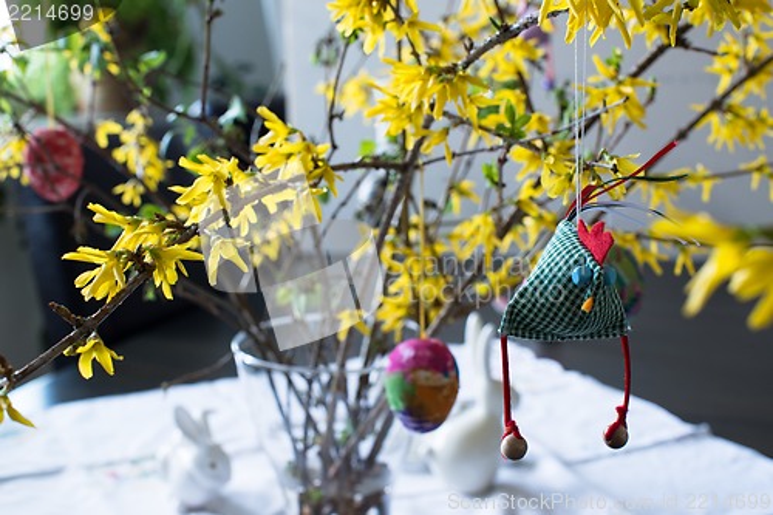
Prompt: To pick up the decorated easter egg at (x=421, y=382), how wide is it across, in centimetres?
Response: 4.5 cm

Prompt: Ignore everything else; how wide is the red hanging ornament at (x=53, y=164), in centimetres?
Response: 4.4 cm

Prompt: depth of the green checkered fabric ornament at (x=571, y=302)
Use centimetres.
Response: 60.7 cm

